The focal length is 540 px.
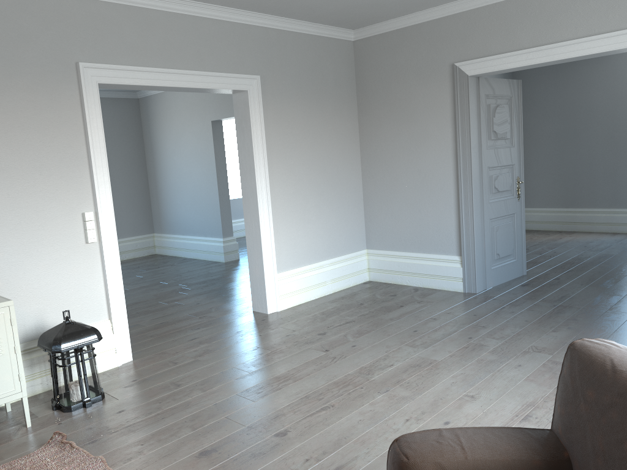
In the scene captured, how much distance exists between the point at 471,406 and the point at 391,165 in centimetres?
325

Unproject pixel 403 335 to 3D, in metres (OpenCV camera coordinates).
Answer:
(0.70, 0.81, 4.23)

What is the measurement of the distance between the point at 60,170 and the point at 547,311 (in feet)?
12.9

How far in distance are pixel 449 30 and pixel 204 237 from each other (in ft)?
15.8

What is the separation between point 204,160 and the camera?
8091mm

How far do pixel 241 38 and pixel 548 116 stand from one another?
567cm

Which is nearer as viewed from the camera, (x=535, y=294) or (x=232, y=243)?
(x=535, y=294)

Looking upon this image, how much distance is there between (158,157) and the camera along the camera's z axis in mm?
8962

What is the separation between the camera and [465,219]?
207 inches

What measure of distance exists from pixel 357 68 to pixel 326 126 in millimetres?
815

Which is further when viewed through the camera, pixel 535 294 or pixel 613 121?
pixel 613 121

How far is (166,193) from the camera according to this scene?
8966 mm

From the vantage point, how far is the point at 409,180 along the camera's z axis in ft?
18.6

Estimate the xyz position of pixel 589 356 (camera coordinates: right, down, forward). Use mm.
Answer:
(808, 365, 1586)

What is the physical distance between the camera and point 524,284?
215 inches

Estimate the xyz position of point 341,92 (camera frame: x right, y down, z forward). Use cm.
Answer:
(30, -148, 579)

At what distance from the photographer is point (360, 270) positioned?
19.9ft

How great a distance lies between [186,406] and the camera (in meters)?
3.26

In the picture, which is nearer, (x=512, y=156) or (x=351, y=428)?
(x=351, y=428)

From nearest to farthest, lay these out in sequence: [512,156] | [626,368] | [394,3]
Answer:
[626,368] < [394,3] < [512,156]

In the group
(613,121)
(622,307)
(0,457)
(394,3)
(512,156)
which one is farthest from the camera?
(613,121)

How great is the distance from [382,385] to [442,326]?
3.99ft

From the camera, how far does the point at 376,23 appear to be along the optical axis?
5.55 metres
